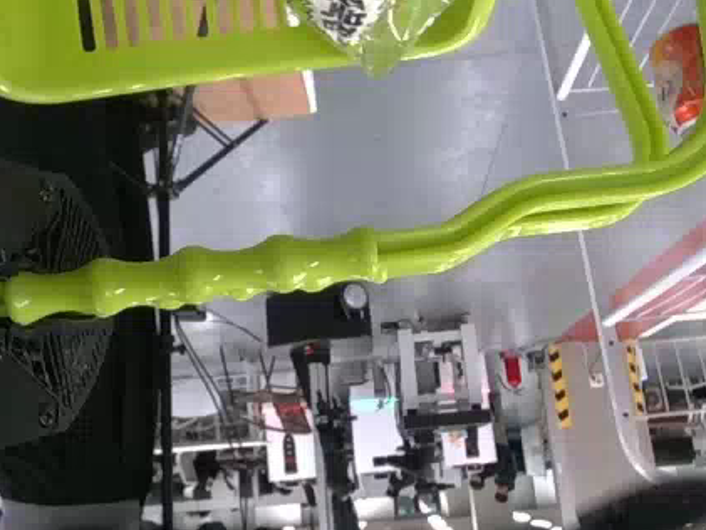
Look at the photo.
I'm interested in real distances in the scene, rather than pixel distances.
distance from the point at column 659, row 88 to the point at column 661, row 56 is roughly 3.1 cm
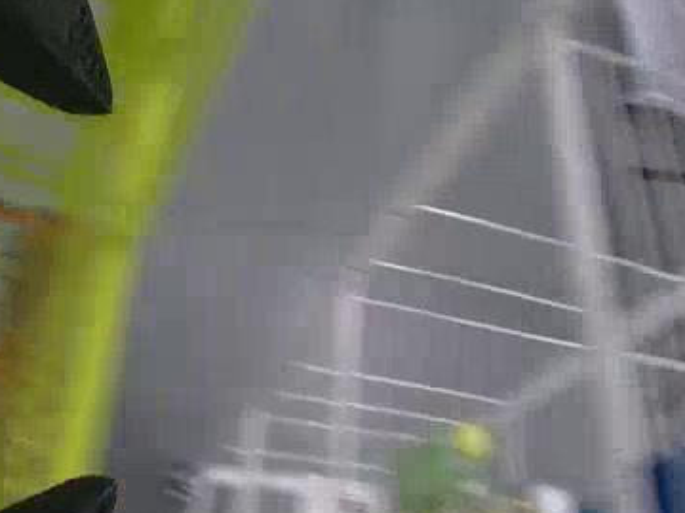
distance from the point at column 27, row 65 to the point at column 12, row 46 is roughly 0.7 cm
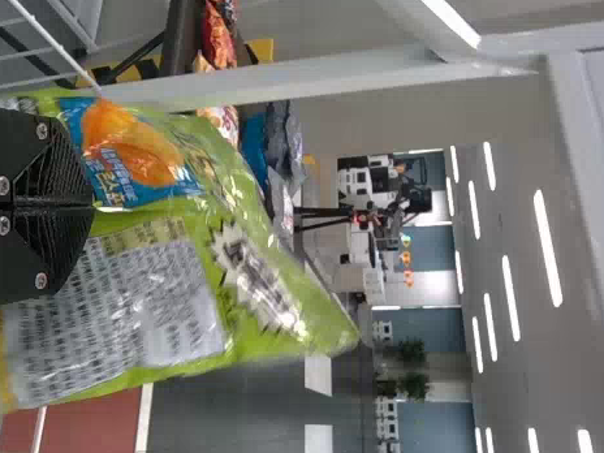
distance from the point at column 578, row 130 to the point at column 421, row 52 is roughly 8.0 cm
